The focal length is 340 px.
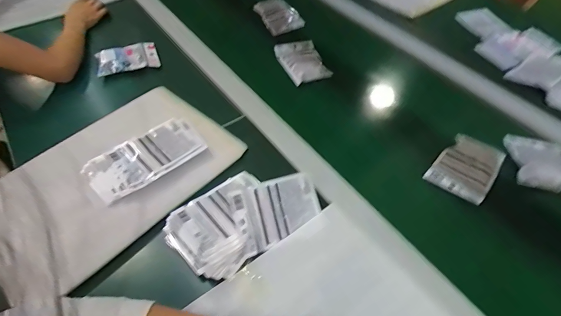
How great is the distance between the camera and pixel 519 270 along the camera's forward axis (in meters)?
0.697

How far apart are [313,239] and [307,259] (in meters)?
0.032

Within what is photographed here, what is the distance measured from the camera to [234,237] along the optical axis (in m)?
0.487

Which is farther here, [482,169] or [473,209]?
[473,209]

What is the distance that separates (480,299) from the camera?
0.715 m

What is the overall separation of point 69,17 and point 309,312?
37.64 inches

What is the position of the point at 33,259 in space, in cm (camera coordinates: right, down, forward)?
(-37.7, 15.4, 52.1)

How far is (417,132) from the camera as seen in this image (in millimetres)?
746

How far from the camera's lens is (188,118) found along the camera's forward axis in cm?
65.4

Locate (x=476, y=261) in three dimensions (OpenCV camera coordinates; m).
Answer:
(0.421, 0.222, 0.734)

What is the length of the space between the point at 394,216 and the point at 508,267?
0.795 feet

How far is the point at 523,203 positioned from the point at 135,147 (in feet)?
2.511

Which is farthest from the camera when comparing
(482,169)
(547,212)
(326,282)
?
(547,212)

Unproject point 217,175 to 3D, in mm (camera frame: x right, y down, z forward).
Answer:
(-109, 30, 586)

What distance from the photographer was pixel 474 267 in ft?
2.409

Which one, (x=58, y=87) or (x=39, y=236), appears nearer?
(x=39, y=236)

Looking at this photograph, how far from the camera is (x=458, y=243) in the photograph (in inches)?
29.62

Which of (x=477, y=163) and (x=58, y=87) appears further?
(x=58, y=87)

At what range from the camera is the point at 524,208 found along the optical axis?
0.701 meters

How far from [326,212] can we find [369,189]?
295 millimetres

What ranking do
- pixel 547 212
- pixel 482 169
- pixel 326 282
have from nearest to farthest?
pixel 326 282 → pixel 482 169 → pixel 547 212

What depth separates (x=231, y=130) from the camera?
675mm

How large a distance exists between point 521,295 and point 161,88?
0.846m
